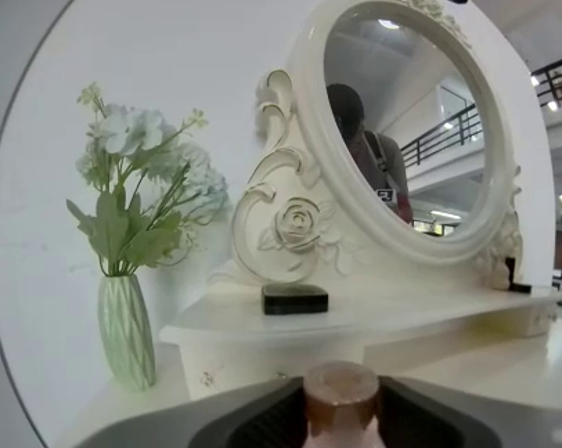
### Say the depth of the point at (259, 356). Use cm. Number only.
14.6

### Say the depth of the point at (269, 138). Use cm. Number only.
28.7

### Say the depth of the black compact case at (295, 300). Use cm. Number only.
19.1

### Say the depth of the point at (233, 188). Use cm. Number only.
27.6

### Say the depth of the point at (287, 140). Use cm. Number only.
28.6

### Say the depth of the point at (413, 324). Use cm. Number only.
16.0

